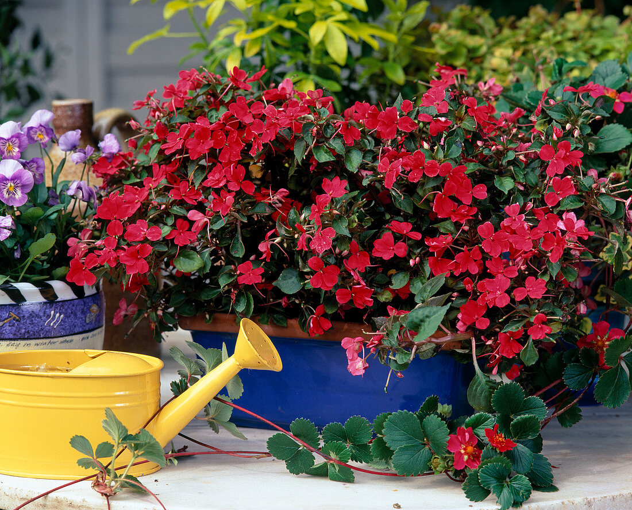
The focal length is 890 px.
Operator: Jaw opening for the green leaf located at (x=425, y=320)? I need it in inches.
Robot: 1.4 in.
Operator: Jaw opening for the green leafy plant located at (x=111, y=454)? I need it in inches.
Robot: 3.9 in.
Operator: How far away does the watering can spout located at (x=216, y=380) sit from the point where this was shot? I need it in inches.
Robot: 43.0 in.
Operator: What length does the terracotta pot located at (x=329, y=377) have? I need it in inches.
Robot: 15.8 in.
Operator: In the actual world, the green leafy plant located at (x=111, y=454) is how far from the watering can spout located at (x=216, y=380)? I need it in inches.
Robot: 6.0 in.
